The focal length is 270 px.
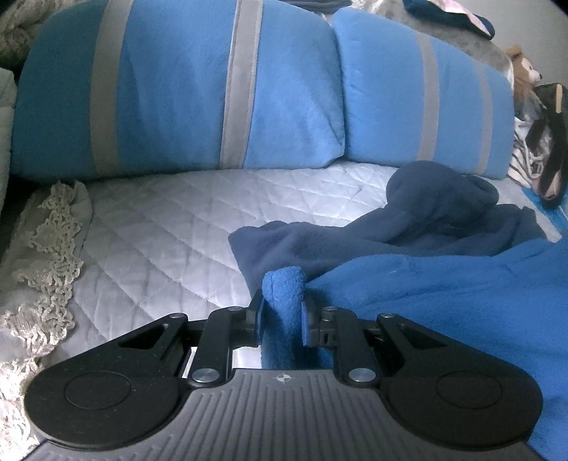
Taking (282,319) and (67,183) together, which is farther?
(67,183)

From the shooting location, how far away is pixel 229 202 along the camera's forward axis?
13.36 inches

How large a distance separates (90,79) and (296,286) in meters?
0.39

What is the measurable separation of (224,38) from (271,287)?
36.5cm

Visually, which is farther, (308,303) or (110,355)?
(308,303)

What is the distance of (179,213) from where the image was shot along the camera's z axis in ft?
1.01

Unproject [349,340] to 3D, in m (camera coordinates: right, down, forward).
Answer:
(0.021, 0.032, 0.077)

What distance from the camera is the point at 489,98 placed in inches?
17.25

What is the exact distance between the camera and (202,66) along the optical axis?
30.1 centimetres

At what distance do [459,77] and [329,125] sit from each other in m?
0.37

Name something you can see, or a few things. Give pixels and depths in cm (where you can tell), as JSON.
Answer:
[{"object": "lace-edged cloth", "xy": [45, 248]}, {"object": "quilted bed cover", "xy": [159, 220], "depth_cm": 29.5}]

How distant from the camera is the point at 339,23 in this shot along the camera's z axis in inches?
14.73

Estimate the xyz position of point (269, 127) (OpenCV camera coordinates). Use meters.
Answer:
(-0.021, -0.166, 0.371)

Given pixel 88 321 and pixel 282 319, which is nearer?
pixel 282 319

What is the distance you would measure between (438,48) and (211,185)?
560 millimetres

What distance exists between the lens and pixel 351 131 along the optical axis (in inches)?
17.20

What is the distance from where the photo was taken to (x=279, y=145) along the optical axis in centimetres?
39.0

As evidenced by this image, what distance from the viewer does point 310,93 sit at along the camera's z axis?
366 millimetres
